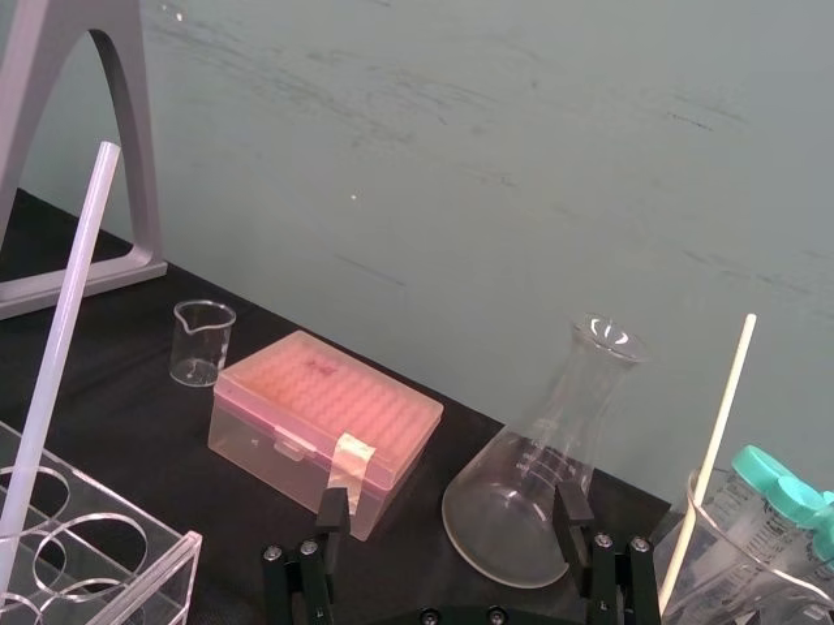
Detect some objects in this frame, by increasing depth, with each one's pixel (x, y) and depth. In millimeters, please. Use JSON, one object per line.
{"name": "white plastic rod", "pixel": [47, 384], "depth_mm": 188}
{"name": "small glass beaker", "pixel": [719, 581], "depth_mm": 246}
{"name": "centrifuge tube with teal cap", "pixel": [753, 470], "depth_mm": 262}
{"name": "pink pipette tip box", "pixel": [282, 413], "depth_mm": 277}
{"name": "gray plastic stand", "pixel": [43, 34], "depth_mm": 297}
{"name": "glass erlenmeyer flask", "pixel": [498, 511], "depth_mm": 300}
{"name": "small glass beaker", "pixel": [201, 339], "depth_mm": 336}

